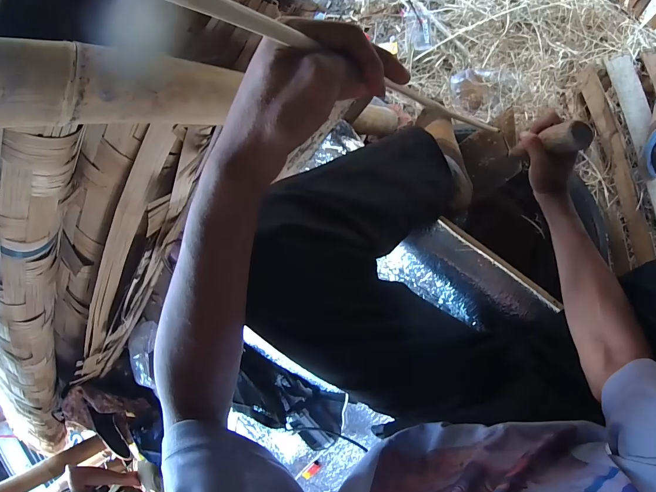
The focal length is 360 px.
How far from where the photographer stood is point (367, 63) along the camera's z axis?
19.3 centimetres

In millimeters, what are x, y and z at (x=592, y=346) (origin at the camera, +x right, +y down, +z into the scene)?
(273, 120, 303)

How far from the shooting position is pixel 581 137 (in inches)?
10.62

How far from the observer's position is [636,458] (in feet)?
0.579

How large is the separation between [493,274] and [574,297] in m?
0.171

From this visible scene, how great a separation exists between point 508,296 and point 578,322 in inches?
6.65

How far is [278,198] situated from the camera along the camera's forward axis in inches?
12.29

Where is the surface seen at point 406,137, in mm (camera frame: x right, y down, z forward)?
(106, -150, 476)

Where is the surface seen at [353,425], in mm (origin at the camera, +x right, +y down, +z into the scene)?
(30, 377, 696)

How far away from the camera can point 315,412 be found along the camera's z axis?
0.698m

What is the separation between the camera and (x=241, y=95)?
19.1 centimetres

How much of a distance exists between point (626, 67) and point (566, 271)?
0.588m

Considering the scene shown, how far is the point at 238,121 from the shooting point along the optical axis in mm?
188

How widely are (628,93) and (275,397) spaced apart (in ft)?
3.393

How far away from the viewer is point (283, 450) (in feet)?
2.682

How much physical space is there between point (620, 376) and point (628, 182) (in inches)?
21.76

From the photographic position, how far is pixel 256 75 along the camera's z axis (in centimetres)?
18.2
